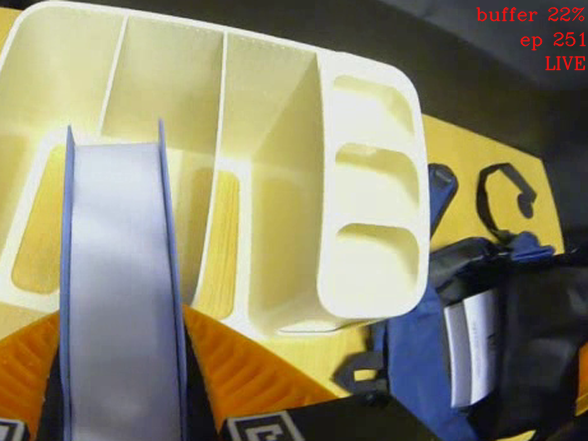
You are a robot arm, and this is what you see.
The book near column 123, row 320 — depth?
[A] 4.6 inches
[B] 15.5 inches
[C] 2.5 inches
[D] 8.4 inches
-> [A]
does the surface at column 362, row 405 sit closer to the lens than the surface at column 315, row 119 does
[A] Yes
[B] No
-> [A]
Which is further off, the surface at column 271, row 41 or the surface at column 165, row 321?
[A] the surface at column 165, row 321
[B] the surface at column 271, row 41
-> [B]
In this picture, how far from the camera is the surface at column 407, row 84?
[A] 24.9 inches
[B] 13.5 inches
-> [B]
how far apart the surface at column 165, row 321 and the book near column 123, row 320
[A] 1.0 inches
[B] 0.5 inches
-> [B]
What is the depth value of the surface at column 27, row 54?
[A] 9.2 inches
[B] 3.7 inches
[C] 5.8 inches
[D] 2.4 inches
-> [A]
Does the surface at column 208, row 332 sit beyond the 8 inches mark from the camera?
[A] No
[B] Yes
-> [A]
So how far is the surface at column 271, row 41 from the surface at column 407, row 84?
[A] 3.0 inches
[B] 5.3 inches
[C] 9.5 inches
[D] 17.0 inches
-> [B]
